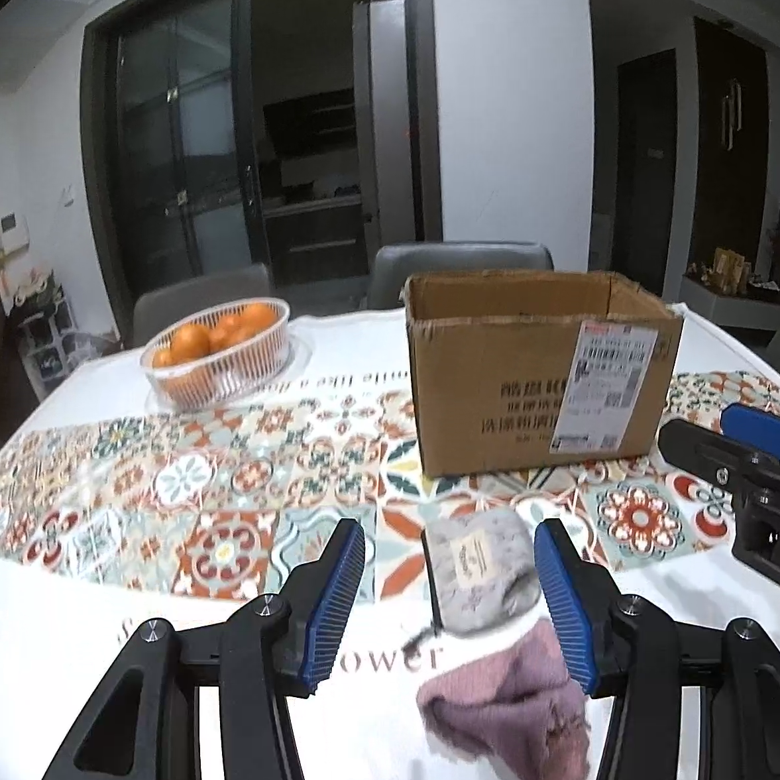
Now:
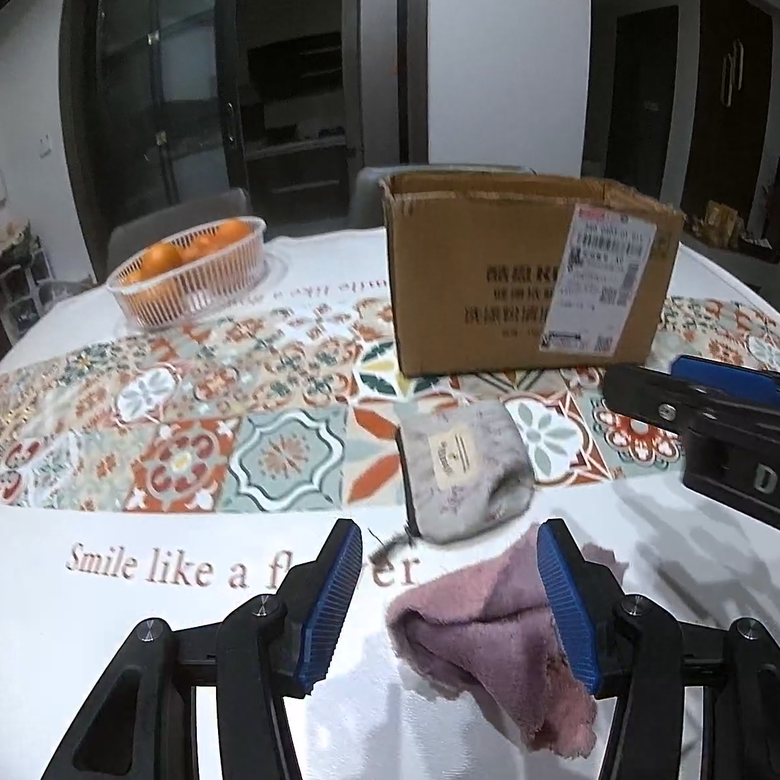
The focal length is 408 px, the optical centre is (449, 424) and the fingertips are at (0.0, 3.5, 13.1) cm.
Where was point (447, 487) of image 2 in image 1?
[467, 588]
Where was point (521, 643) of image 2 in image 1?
[527, 718]
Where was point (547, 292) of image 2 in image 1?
[556, 402]
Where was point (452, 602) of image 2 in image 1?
[471, 687]
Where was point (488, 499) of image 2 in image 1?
[502, 598]
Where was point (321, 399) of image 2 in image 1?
[352, 498]
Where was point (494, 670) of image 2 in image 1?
[505, 738]
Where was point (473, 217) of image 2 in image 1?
[488, 341]
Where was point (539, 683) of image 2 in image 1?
[542, 751]
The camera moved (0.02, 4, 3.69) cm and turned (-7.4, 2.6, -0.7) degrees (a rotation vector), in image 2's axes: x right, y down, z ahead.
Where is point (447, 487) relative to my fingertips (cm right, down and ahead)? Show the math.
In image 1: (467, 588)
Lens distortion: too large to triangulate
Depth ≈ 23.8 cm
Right of the camera = (x - centre x) × depth / focal length = (447 - 449) × 23.8 / 408 = -0.1 cm
Down from the camera = (y - centre y) × depth / focal length = (487 - 424) × 23.8 / 408 = 3.7 cm
Offset = (right, down, depth) - fingertips = (-0.1, 3.7, 23.8) - (0.0, 3.5, 13.1) = (-0.1, 0.2, 10.7) cm
Between the fingers? no
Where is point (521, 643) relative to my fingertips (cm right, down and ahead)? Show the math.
In image 1: (527, 718)
Lens distortion: too large to triangulate
Depth ≈ 15.3 cm
Right of the camera ≈ 3.0 cm
Down from the camera ≈ 9.2 cm
Offset = (right, down, depth) - fingertips = (3.0, 9.2, 15.3) - (0.0, 3.5, 13.1) = (3.0, 5.7, 2.2) cm
Between the fingers? no
